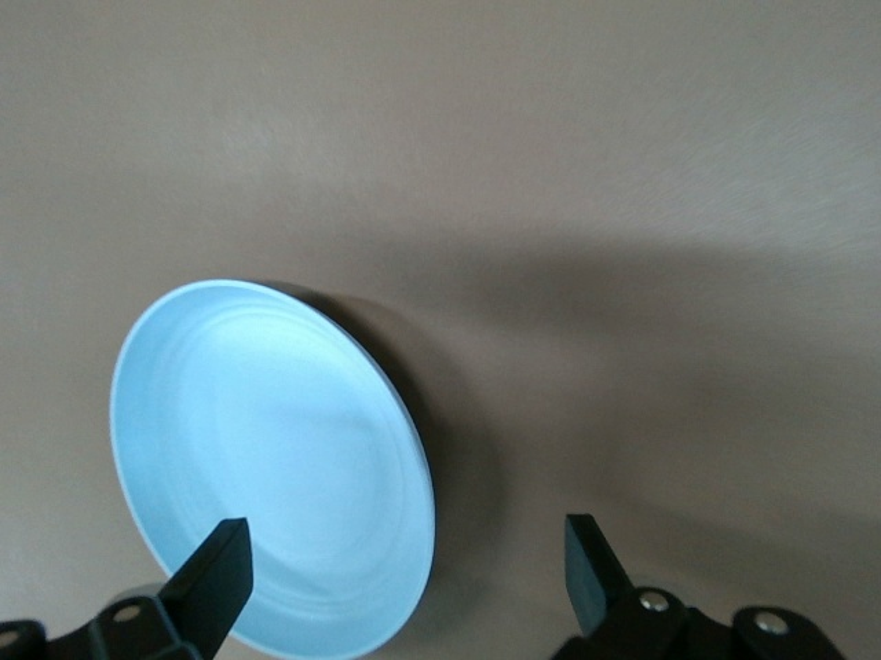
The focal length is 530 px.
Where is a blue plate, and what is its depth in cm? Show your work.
Location: (267, 469)
Opposite edges: (130, 333), (417, 603)
Apparent size = √((417 - 130)² + (603 - 333)²) = 394 px
Physical size ≈ 20.0 cm
Depth = focal length · physical size / apparent size = 530 · 20.0 / 394 = 26.9 cm
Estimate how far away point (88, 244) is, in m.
0.331
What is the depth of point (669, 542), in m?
0.214
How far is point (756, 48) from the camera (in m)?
0.177
